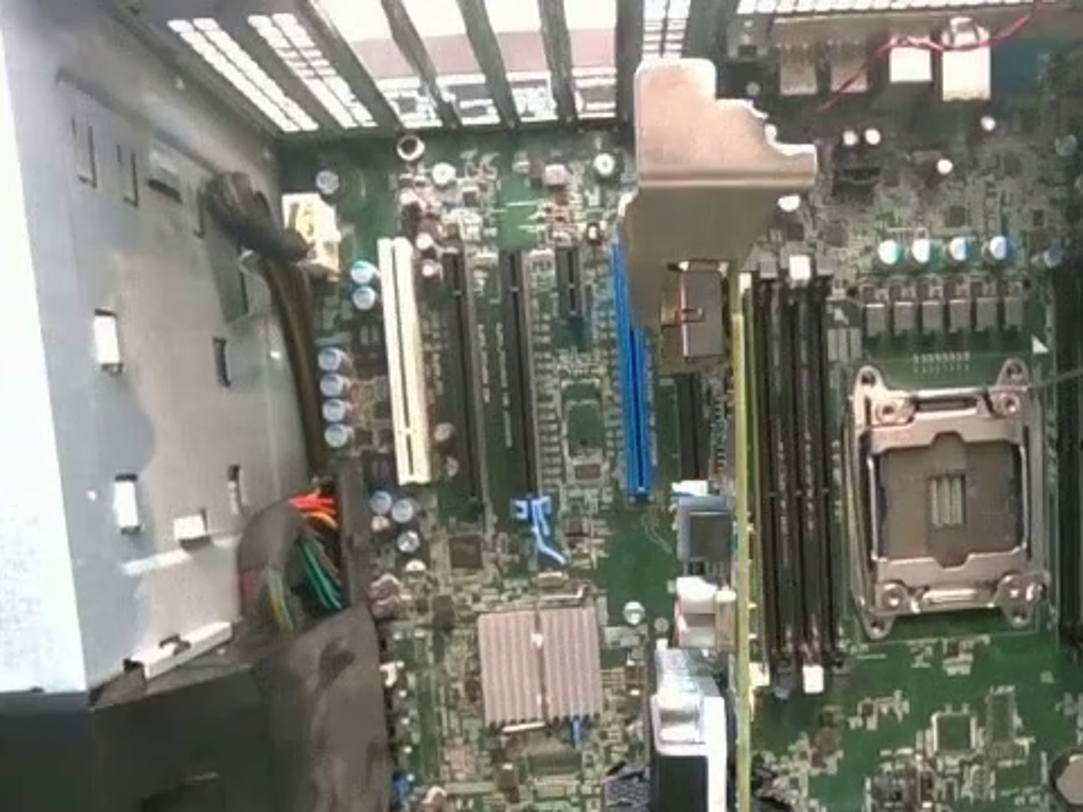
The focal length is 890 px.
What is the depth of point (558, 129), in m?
0.320
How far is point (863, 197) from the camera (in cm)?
32.6
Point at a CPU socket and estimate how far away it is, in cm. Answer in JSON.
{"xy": [948, 461], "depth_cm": 33.5}
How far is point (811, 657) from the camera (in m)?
0.335
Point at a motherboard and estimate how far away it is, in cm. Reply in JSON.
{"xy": [962, 535], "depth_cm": 33.8}
